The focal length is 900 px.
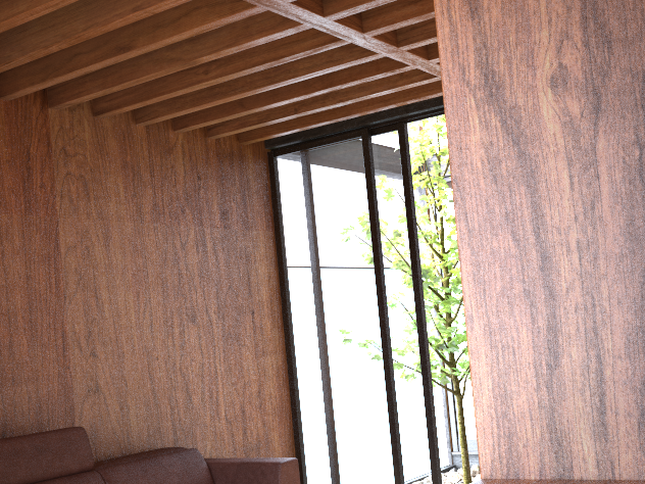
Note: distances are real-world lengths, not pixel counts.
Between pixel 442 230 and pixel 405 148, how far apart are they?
115 centimetres

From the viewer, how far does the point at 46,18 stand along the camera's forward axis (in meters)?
3.69

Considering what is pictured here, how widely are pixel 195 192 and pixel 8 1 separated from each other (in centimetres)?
205

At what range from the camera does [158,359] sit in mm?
4881

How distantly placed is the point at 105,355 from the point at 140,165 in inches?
41.7

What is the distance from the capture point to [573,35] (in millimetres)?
781

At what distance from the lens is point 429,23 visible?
396 cm

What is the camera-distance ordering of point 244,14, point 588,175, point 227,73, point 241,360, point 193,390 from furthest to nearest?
point 241,360, point 193,390, point 227,73, point 244,14, point 588,175

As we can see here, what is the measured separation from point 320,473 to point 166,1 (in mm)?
3281

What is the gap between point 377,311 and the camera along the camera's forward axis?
5.39 meters

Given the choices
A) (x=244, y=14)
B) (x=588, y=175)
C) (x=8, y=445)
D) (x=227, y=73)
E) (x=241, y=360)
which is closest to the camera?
(x=588, y=175)

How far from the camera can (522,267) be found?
80 cm

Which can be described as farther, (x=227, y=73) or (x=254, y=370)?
(x=254, y=370)

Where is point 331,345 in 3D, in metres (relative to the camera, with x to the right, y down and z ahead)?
(0.05, 0.64, 5.58)

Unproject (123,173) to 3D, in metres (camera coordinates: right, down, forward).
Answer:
(-1.04, -0.36, 4.88)

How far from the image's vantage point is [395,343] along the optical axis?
537 cm

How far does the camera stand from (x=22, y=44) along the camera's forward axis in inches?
149

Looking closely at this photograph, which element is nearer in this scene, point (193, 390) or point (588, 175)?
point (588, 175)

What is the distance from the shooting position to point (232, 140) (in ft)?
18.5

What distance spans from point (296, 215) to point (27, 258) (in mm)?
1910

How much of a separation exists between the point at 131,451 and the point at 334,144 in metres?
2.20

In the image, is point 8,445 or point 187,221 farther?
point 187,221

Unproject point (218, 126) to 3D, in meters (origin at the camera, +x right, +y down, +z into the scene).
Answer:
(-0.60, -0.67, 5.41)
